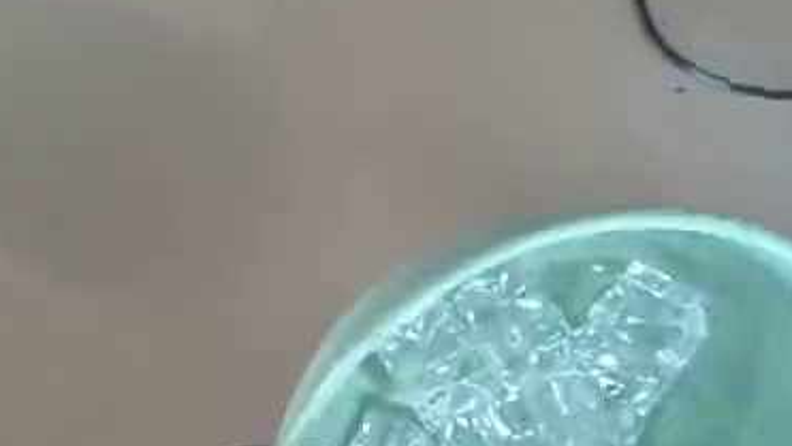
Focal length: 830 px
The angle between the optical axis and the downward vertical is 14°.
